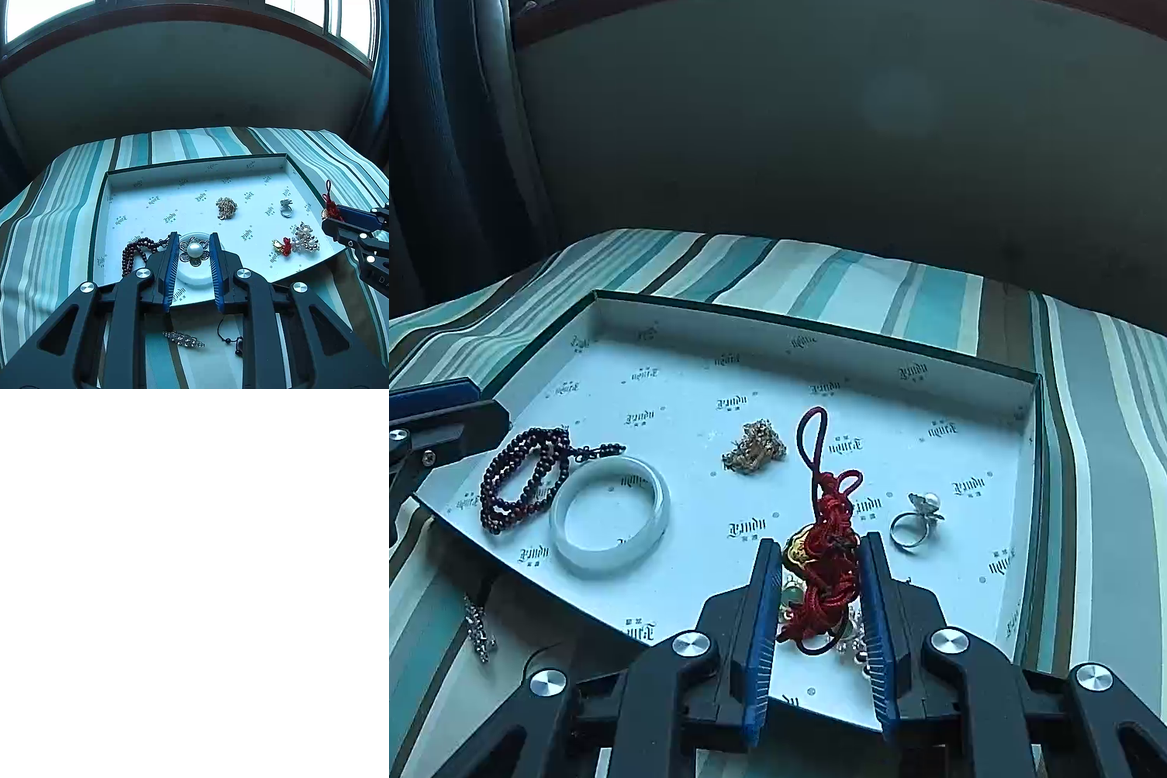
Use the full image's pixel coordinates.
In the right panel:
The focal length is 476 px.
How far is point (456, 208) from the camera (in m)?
0.576
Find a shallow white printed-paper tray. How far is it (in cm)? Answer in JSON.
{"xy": [1010, 390], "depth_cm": 27.2}
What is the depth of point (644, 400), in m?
0.297
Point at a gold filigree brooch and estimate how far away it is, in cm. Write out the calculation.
Location: (755, 446)
Edge pixels: (721, 461), (778, 435)
Span in the image = √((778 - 721)² + (461 - 435)²) = 63 px
True span ≈ 3.5 cm
Depth = focal length × true span / span in the image = 476 × 3.5 / 63 = 26.4 cm
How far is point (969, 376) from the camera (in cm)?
27.8
